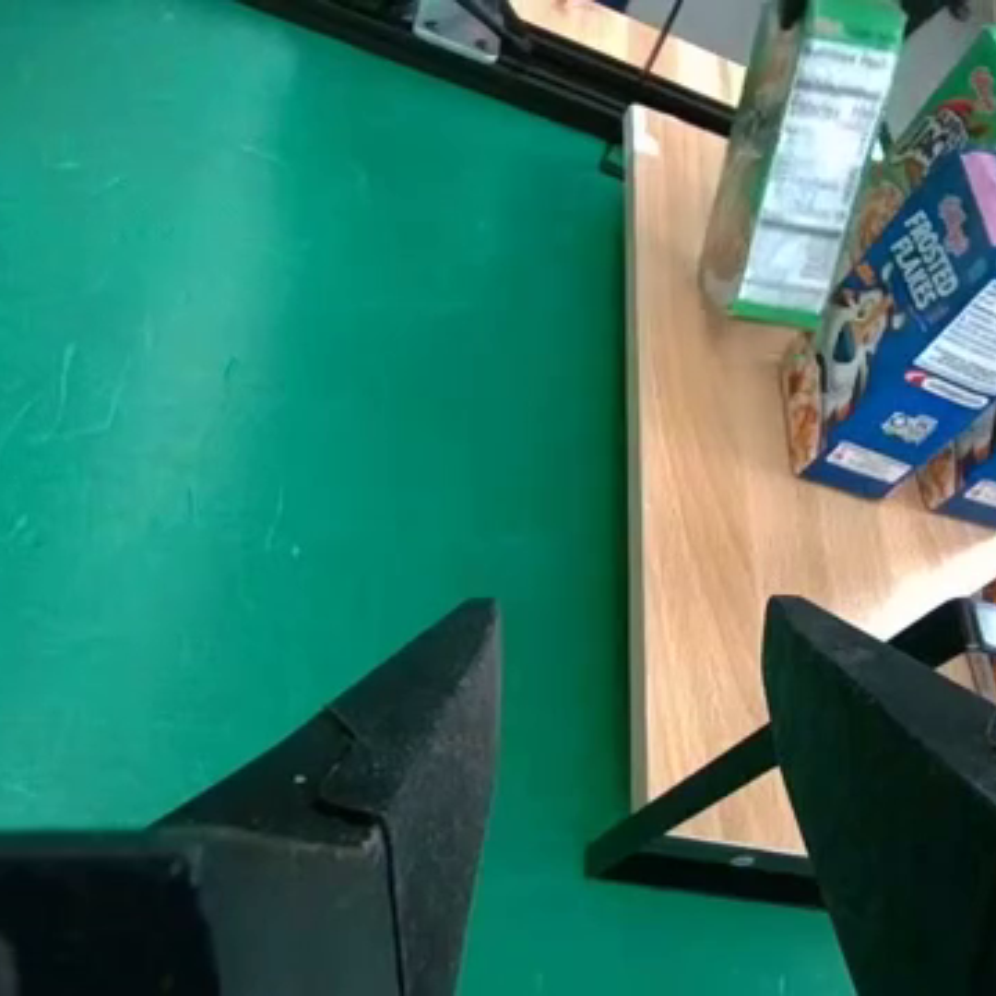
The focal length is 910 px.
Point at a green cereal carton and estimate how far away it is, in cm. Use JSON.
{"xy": [828, 45], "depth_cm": 31.7}
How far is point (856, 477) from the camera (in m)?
0.370
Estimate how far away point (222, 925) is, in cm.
3.8
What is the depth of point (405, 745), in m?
0.069
